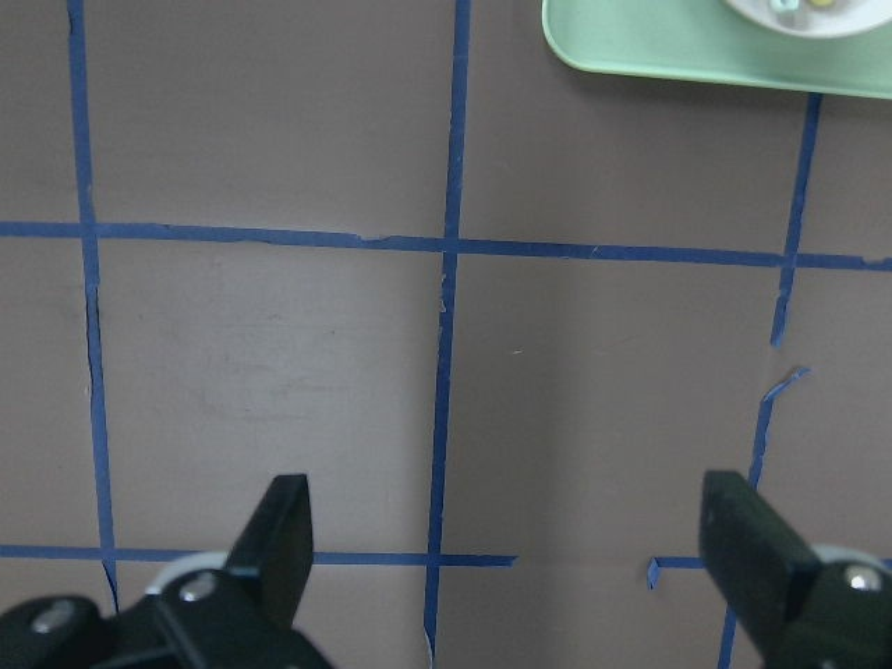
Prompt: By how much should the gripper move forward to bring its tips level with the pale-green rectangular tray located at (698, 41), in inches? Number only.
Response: 12.1

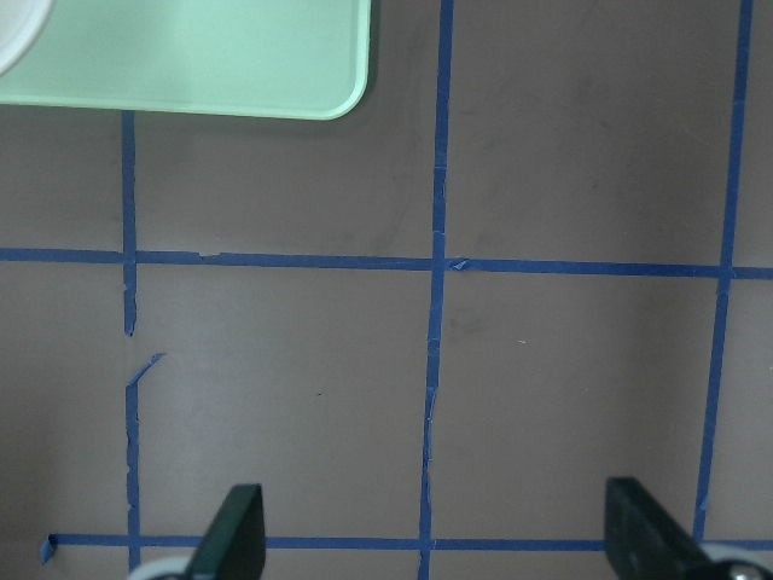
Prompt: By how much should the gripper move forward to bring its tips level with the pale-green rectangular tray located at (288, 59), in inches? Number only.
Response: 11.3

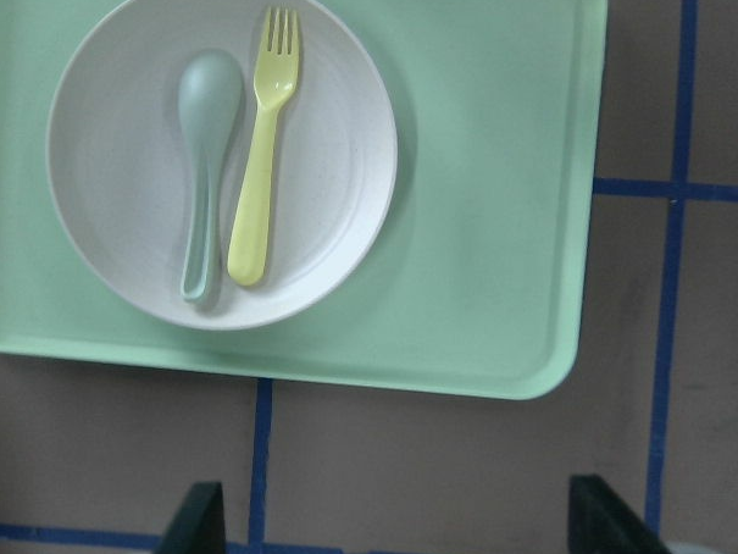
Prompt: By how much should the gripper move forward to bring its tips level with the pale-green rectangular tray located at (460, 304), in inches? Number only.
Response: 7.3

